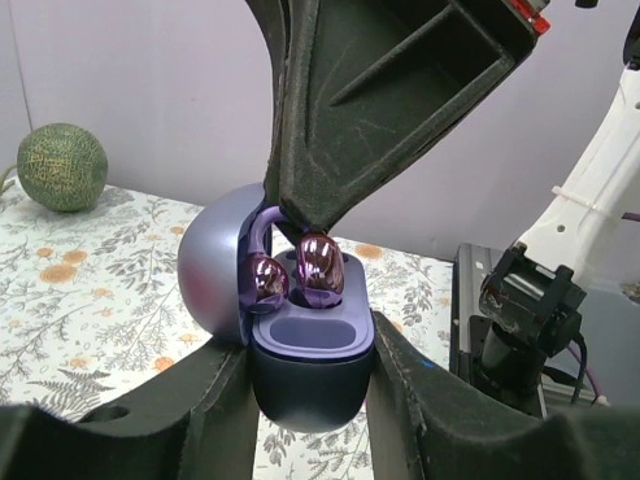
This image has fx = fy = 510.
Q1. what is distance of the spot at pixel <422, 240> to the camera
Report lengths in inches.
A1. Its depth is about 31.7 inches.

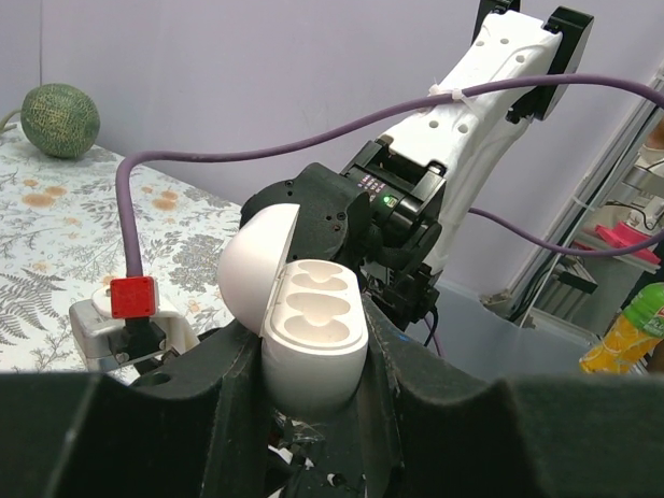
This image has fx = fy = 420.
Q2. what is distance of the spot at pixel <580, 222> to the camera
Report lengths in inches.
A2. Its depth is about 28.3 inches.

